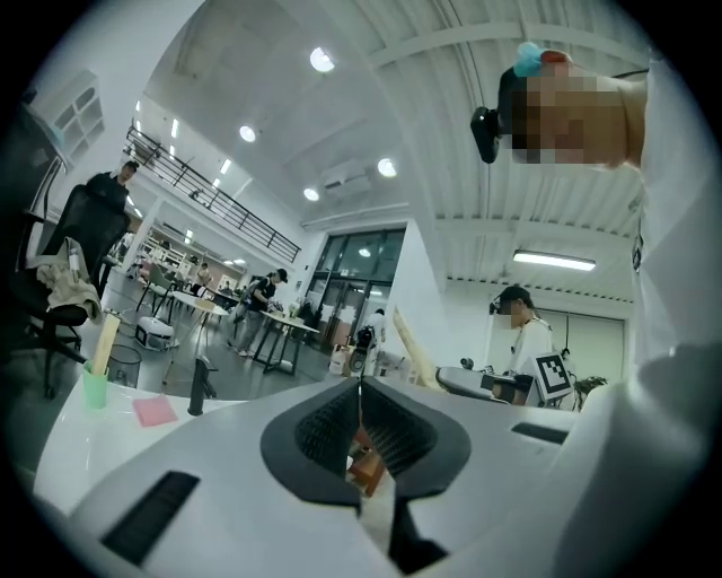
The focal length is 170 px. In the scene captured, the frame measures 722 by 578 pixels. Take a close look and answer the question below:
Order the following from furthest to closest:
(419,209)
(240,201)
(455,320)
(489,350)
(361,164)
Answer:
(240,201) > (361,164) > (455,320) > (489,350) > (419,209)

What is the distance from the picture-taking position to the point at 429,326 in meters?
3.671

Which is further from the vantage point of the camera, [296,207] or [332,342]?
[296,207]

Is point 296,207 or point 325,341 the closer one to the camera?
point 325,341

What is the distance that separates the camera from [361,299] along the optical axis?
511.9cm

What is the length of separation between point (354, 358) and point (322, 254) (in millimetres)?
4779

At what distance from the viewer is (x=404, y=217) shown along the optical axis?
4.934 meters

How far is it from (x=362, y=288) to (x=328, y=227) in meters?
3.192

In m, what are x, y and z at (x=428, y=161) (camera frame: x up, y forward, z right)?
(1.348, 1.448, 0.701)

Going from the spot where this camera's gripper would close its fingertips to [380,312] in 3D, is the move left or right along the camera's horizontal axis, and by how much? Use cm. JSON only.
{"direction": "right", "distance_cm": 44.8}

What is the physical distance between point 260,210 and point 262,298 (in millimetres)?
5262

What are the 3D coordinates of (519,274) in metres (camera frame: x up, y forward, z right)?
(0.272, 2.156, 2.567)

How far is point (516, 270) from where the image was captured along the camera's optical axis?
6.814 feet

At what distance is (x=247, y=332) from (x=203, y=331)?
998 mm

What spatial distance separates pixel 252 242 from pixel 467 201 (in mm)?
6472

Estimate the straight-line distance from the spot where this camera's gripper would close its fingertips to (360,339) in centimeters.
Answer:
323.9

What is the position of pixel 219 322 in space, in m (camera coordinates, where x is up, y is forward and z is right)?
(-0.752, 3.452, -3.461)

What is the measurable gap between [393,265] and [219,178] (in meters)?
7.165

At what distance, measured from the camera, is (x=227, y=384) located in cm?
128.0

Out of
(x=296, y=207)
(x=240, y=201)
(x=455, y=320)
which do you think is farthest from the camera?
(x=296, y=207)

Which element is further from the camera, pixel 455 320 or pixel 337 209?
pixel 337 209

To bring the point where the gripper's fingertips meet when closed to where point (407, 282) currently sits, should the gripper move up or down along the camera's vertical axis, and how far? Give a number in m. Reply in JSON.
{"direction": "up", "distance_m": 0.282}

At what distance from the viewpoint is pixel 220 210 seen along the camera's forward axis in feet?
15.037

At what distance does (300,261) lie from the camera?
687.3 centimetres

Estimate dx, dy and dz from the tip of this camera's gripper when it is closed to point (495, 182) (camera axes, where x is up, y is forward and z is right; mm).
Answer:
(1213, 1224, 1422)

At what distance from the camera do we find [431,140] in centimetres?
122.0

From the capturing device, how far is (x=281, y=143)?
401.0 cm
